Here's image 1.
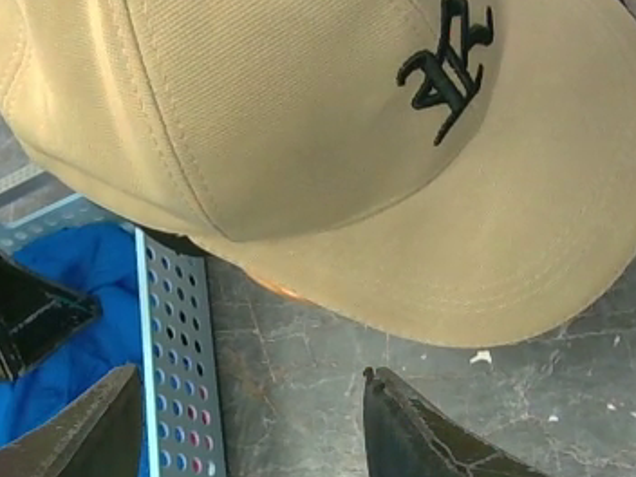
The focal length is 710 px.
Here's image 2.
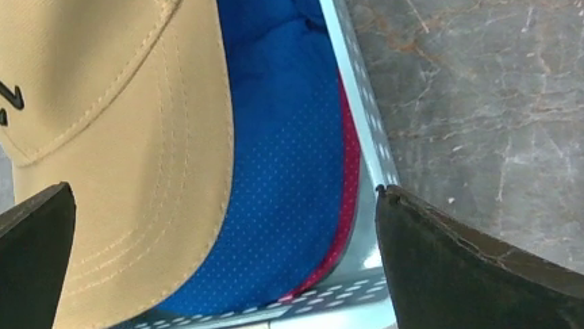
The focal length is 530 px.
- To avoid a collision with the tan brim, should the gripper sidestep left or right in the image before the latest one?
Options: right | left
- left
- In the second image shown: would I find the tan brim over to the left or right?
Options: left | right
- left
